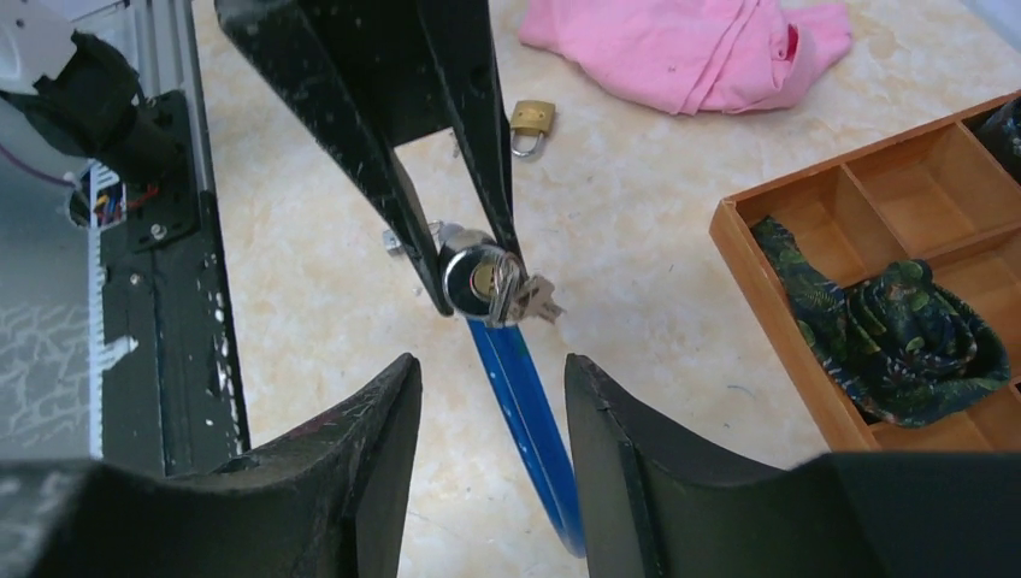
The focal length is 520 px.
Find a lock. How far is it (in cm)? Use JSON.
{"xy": [533, 113], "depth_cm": 47.4}
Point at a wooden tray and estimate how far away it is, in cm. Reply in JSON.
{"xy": [916, 198], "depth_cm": 39.1}
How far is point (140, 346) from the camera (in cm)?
45.7
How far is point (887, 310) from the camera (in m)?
0.29
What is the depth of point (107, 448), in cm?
42.3
